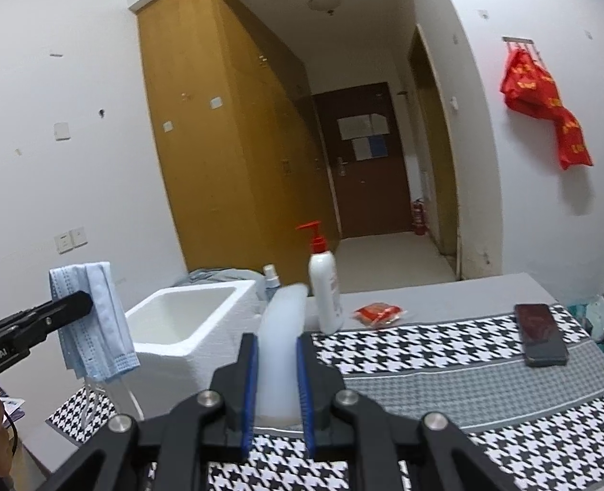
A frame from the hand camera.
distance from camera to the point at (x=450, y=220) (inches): 102.1
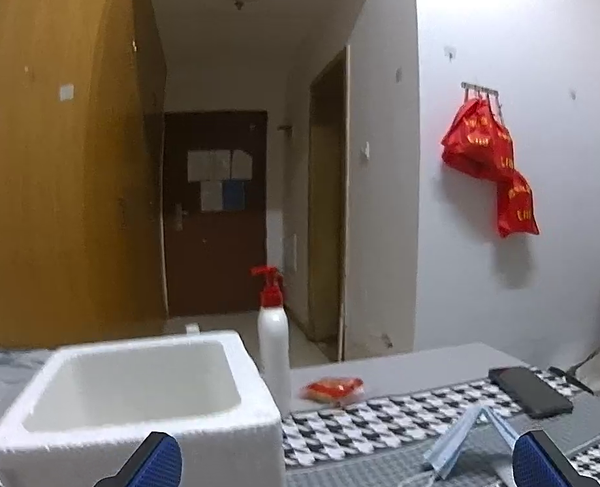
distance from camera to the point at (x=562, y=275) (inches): 68.9
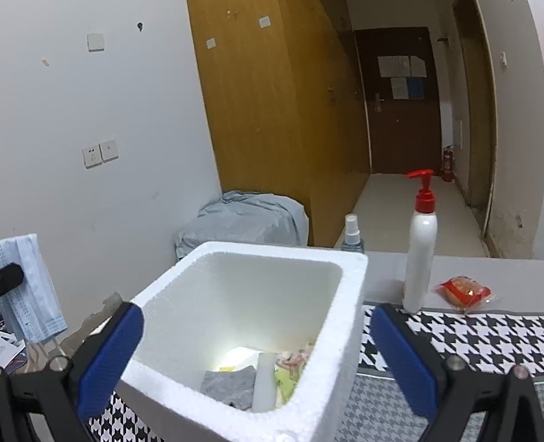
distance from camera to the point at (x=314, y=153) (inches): 61.9
